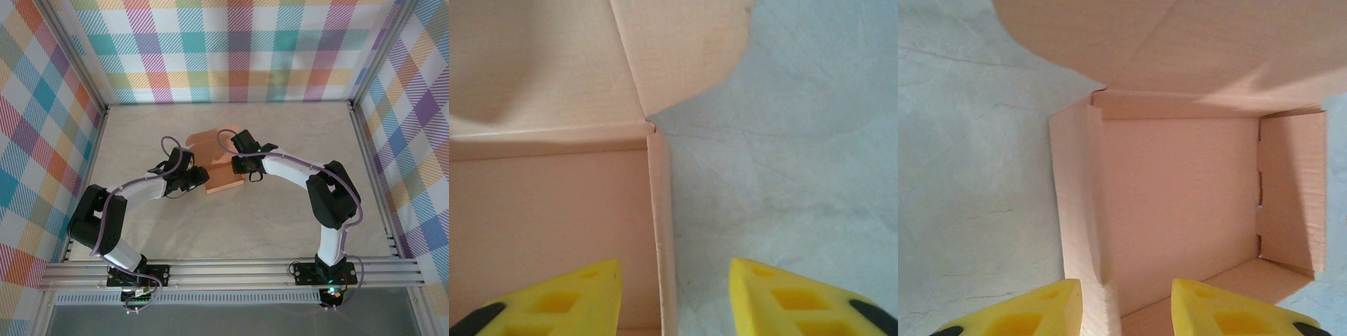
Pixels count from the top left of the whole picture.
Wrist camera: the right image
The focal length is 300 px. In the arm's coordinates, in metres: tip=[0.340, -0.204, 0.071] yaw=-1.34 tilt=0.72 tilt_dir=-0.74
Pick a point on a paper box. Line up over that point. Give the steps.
Paper box: at (1182, 204)
Where the gripper would land: (1115, 287)
Error right in the picture ≈ 0.073 m
Error up in the picture ≈ 0.016 m
Picture right, in the arm's axes = (cos(yaw), sin(yaw)) = (cos(-1.34), sin(-1.34)) = (0.229, -0.973)
Picture up, in the arm's axes = (-sin(yaw), cos(yaw)) = (0.973, 0.229)
Move = error right × picture right + error up × picture up = 0.073 × (0.229, -0.973) + 0.016 × (0.973, 0.229) = (0.032, -0.067) m
Goal = tip + move = (0.340, -0.204) + (0.032, -0.067) = (0.372, -0.271) m
Distance to move = √(0.032² + (-0.067)²) = 0.074 m
Lined up to begin with (within 0.02 m)? 0.074 ≥ 0.02, so no
